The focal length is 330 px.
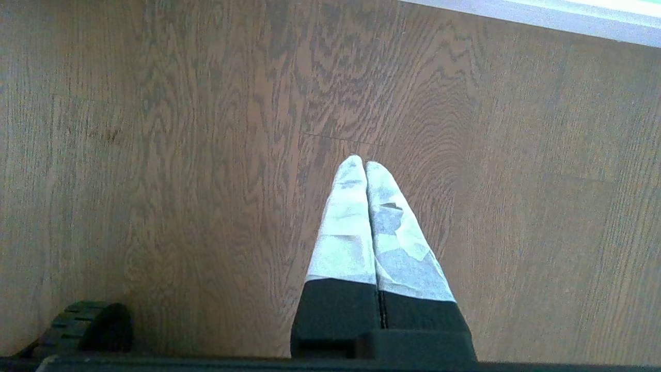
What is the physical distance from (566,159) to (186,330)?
2.340ft

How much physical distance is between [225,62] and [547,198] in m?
0.577

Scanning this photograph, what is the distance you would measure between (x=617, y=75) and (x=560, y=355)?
504mm

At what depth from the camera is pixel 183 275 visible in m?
0.558

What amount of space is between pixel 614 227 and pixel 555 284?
0.142 m

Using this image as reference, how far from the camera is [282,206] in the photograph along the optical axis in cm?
54.8

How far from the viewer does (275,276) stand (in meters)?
0.568

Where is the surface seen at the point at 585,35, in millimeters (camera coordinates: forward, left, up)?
(511, -394, 239)

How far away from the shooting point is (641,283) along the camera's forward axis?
1.981ft

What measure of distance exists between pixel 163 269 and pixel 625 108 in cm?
80.9

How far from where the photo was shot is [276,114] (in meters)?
0.522

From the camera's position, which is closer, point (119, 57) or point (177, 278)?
point (119, 57)

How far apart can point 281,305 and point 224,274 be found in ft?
0.367

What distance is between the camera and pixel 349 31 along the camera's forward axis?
0.502 meters

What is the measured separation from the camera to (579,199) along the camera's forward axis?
56.9 cm

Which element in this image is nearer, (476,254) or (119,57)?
(119,57)

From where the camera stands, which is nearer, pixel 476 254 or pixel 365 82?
pixel 365 82

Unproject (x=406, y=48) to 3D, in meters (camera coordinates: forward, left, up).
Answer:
(0.509, -0.114, 0.216)

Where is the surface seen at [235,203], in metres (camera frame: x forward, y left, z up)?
(0.543, 0.158, -0.024)

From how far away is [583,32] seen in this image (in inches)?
19.88

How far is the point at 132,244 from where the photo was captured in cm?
54.6
